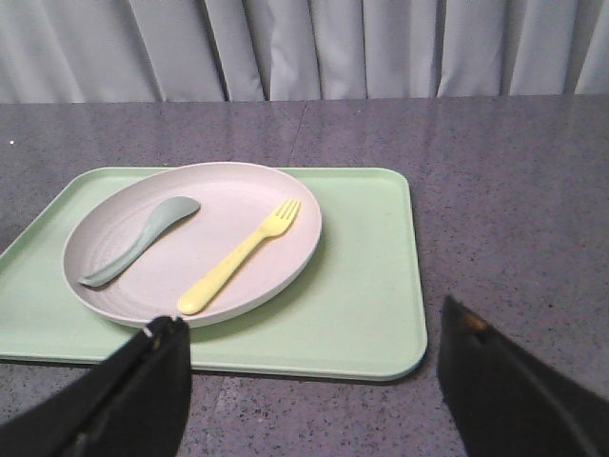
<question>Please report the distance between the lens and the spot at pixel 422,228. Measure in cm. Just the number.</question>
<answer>44.4</answer>
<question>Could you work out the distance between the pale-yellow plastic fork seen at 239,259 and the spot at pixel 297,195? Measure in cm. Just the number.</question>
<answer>9.4</answer>
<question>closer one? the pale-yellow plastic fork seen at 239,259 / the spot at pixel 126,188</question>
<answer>pale-yellow plastic fork seen at 239,259</answer>
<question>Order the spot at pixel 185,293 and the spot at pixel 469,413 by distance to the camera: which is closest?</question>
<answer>spot at pixel 469,413</answer>
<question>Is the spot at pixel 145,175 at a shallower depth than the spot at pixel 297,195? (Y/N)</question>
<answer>N</answer>
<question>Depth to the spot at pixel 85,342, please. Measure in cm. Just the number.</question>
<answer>35.7</answer>
